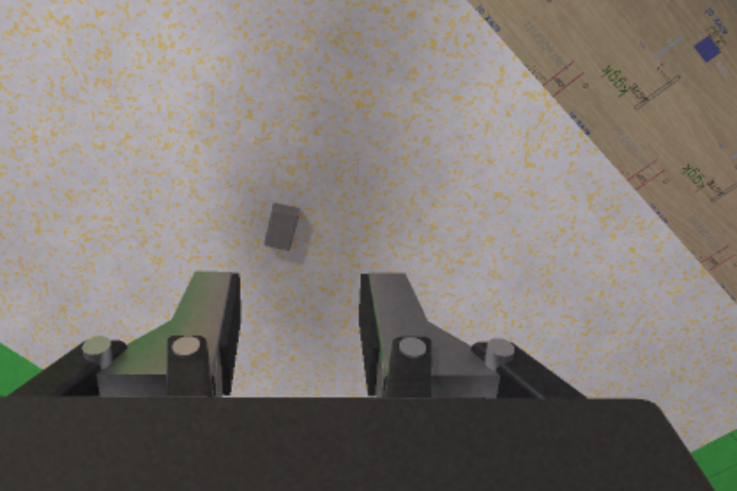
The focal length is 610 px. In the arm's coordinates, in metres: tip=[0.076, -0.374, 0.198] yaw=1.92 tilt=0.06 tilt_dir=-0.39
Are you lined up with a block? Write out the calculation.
Block: at (281, 226)
Spot straight below the gripper: (318, 21)
Gap right in the image ≈ -0.020 m
Gap up in the image ≈ -0.130 m
Image right, in the arm's axes = (cos(yaw), sin(yaw)) = (cos(1.92), sin(1.92)) = (-0.342, 0.940)
Image up, in the arm's axes = (-sin(yaw), cos(yaw)) = (-0.940, -0.342)
Move = gap right · image right + gap up · image up = -0.020 · (-0.342, 0.940) + (-0.130) · (-0.940, -0.342) = (0.129, 0.026) m
New position = tip + move = (0.076, -0.374) + (0.129, 0.026) = (0.205, -0.348) m
Distance to move = √(0.129² + 0.026²) = 0.132 m
Lined up (within 0.02 m)? 0.132 ≥ 0.02, so no
